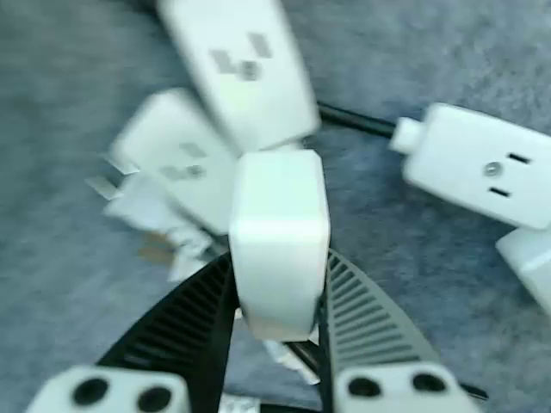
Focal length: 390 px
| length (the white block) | 6.0 cm. |
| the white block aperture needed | 2.5 cm. |
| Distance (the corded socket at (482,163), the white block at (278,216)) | 7.8 cm. |
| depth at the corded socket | 13.0 cm. |
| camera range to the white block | 9.6 cm. |
